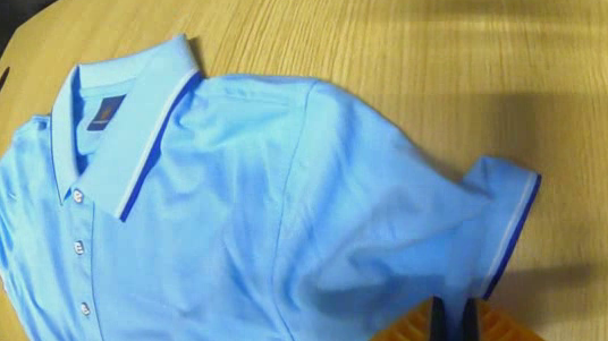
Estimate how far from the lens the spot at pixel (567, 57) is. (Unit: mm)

Around 137 millimeters.

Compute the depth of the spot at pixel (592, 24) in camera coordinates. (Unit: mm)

Around 136 millimeters.

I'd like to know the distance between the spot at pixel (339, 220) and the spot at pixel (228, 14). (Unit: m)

Around 0.173 meters.

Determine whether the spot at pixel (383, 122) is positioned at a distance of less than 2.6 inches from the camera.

No.

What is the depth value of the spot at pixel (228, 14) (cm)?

Around 22.6 centimeters.

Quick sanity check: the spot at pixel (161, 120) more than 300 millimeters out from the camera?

No.

